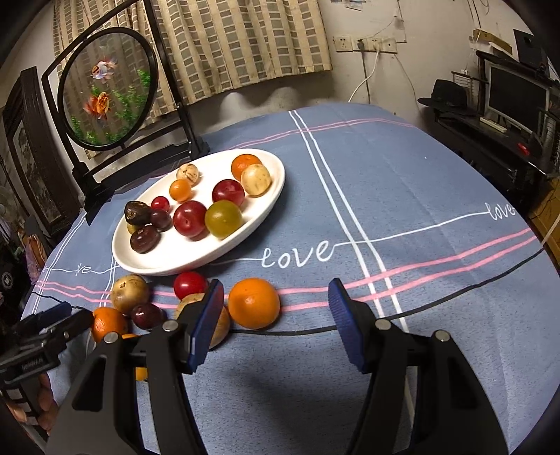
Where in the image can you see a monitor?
(515, 94)

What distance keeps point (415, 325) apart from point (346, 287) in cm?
6.2

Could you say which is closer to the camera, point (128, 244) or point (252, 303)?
point (252, 303)

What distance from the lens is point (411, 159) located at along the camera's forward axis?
0.245m

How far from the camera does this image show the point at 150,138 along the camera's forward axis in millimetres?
379

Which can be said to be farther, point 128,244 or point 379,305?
point 128,244

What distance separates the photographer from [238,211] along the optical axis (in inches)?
8.28

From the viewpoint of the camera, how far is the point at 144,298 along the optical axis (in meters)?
0.179

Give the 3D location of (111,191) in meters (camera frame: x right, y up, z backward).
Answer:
(-0.433, 0.098, -0.434)

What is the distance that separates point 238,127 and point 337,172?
1.202ft

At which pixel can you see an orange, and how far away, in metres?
(253,302), 0.137 metres

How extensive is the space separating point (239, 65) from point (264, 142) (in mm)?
637

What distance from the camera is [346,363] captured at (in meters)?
0.114

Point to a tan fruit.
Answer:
(222,325)

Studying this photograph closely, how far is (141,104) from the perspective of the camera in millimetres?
327

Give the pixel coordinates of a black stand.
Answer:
[108, 87]

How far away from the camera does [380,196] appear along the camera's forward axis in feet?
0.689

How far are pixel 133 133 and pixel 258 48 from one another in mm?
700

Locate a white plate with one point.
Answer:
(189, 252)

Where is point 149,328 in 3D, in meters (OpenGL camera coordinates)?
(-0.115, -0.090, -0.155)

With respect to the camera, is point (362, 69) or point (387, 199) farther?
point (362, 69)

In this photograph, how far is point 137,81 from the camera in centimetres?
29.1
